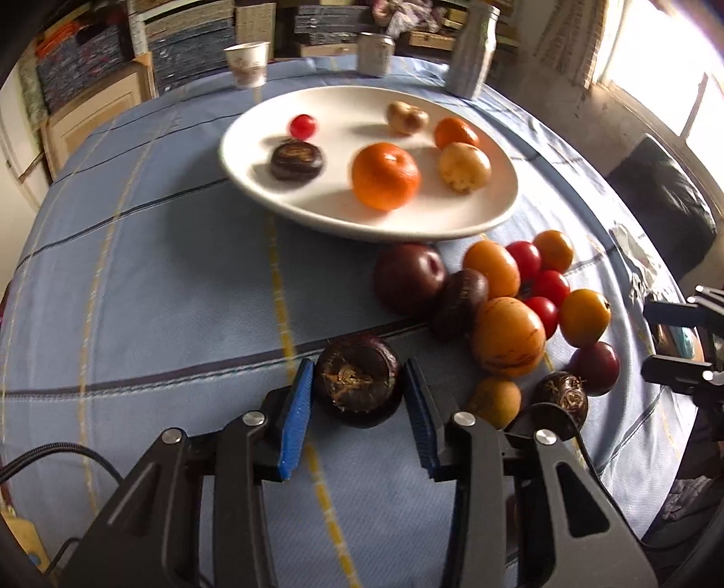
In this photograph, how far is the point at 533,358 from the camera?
0.381 feet

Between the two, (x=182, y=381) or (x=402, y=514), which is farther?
(x=182, y=381)

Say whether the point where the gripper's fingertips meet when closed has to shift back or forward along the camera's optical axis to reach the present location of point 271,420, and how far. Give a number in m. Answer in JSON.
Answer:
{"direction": "back", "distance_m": 0.051}

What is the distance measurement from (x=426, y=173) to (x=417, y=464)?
0.220 m

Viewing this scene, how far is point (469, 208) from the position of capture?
0.201 metres

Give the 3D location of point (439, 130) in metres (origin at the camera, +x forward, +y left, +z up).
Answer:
(0.218, -0.076, 0.157)

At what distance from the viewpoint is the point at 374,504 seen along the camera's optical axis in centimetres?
10.9

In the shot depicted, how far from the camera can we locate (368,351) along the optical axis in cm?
11.7

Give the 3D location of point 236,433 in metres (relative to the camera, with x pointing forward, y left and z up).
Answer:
(0.069, 0.036, -0.040)

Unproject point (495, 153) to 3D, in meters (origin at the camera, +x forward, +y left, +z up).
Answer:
(0.225, -0.136, 0.145)

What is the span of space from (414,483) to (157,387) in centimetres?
15.0

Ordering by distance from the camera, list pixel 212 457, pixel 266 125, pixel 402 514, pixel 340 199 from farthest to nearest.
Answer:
1. pixel 266 125
2. pixel 340 199
3. pixel 402 514
4. pixel 212 457

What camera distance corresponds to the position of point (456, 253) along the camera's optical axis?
0.620 feet

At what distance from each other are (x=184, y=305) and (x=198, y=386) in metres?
0.053

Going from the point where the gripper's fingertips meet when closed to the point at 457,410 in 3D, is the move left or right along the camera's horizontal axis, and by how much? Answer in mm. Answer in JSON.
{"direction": "right", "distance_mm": 33}

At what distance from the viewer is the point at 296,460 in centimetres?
7.8

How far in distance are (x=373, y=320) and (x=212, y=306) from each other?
0.098 m

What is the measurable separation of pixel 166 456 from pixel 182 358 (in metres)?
0.093

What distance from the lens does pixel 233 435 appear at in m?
0.068

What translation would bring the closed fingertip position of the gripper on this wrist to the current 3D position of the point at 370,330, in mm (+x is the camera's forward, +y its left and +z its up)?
(25, -7, 17)

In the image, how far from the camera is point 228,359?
0.139 meters

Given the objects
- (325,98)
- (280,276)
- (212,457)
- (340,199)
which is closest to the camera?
(212,457)

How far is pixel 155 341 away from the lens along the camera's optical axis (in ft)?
0.449

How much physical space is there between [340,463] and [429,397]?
6.4cm

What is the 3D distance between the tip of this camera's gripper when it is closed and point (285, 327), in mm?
49

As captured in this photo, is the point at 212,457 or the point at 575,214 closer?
the point at 212,457
